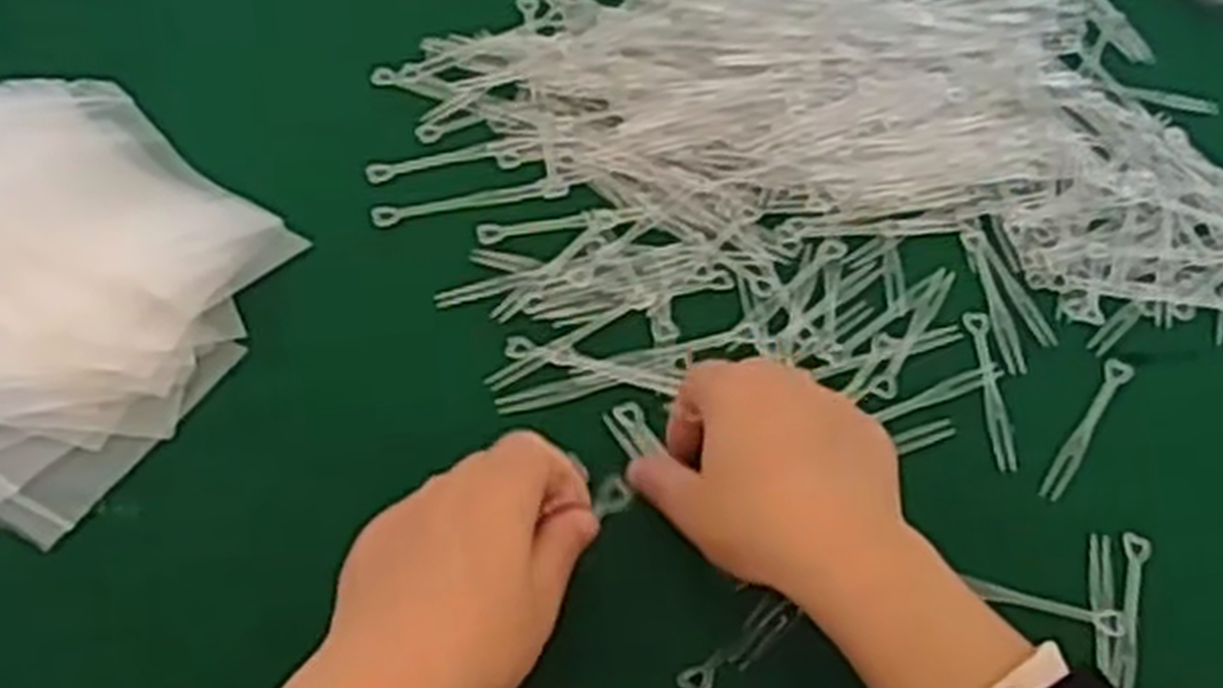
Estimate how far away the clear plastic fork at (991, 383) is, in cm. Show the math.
Edges: (974, 312), (1009, 472)
Physical size ≈ 7.2 cm
Apparent size = √((1009 - 974)² + (472 - 312)²) = 164 px
Focal length ≈ 1280 px
Distance from the camera = focal length × physical size / apparent size = 1280 × 7.2 / 164 = 56.2 cm
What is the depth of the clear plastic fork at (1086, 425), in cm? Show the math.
Edges: (1124, 361), (1050, 501)
Physical size ≈ 6.8 cm
Apparent size = √((1124 - 1050)² + (501 - 361)²) = 158 px
Distance from the camera = focal length × physical size / apparent size = 1280 × 6.8 / 158 = 55.1 cm
